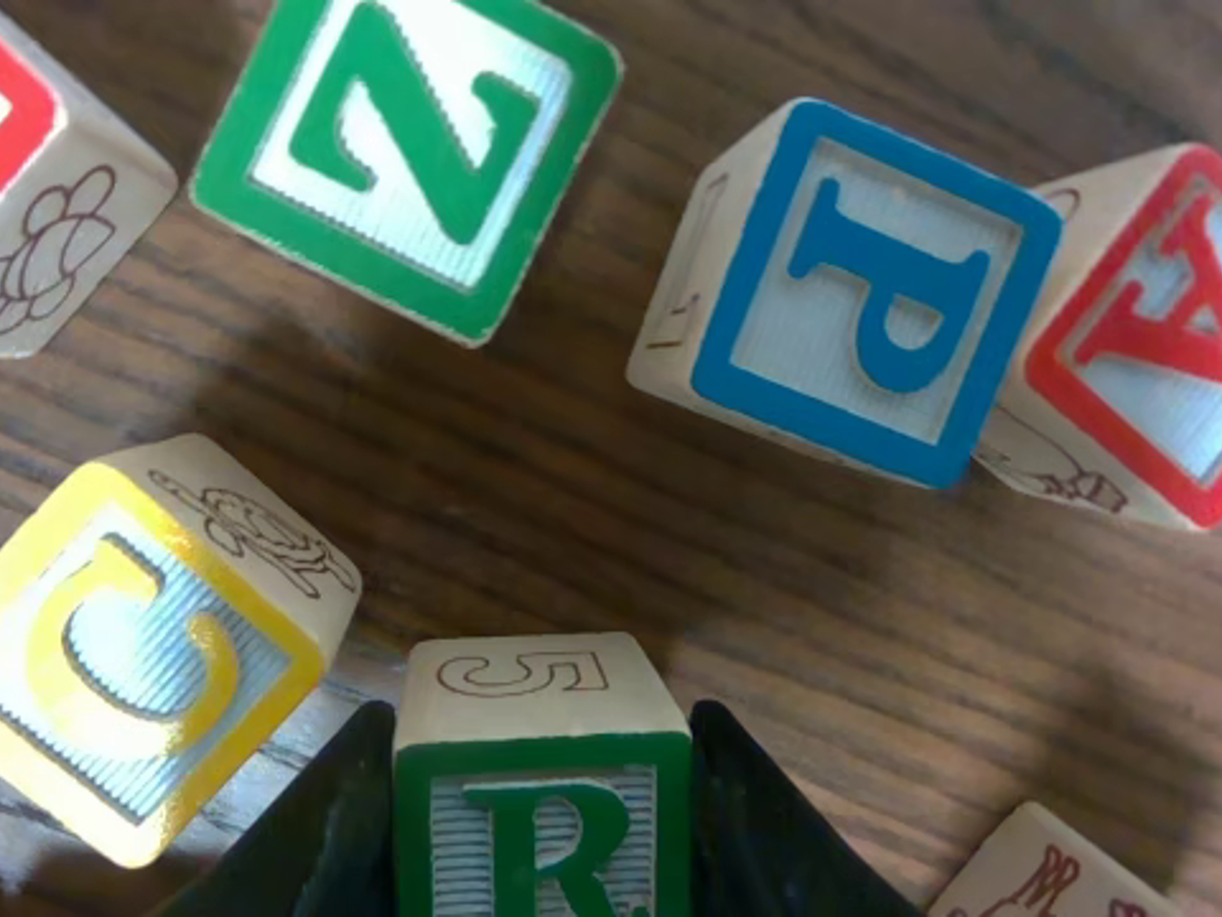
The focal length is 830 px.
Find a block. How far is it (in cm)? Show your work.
Position in the image: (133, 640)
Opposite edges: (18, 532), (258, 746)
Size in the image = sqrt((258 - 18)^2 + (746 - 532)^2) = 322 px
True size ≈ 2.9 cm
Depth = focal length * true size / size in the image = 830 * 2.9 / 322 = 7.5 cm
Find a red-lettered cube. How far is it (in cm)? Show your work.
Position in the image: (1174, 368)
Opposite edges: (1134, 515), (1214, 155)
Size in the image = sqrt((1214 - 1134)^2 + (515 - 155)^2) = 369 px
True size ≈ 3.7 cm
Depth = focal length * true size / size in the image = 830 * 3.7 / 369 = 8.3 cm
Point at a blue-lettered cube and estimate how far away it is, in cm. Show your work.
Position in the image: (864, 253)
Opposite edges: (784, 442), (908, 137)
Size in the image = sqrt((908 - 784)^2 + (442 - 137)^2) = 329 px
True size ≈ 3.1 cm
Depth = focal length * true size / size in the image = 830 * 3.1 / 329 = 7.8 cm
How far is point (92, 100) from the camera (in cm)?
9.3
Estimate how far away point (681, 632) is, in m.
0.112
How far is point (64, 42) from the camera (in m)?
0.098
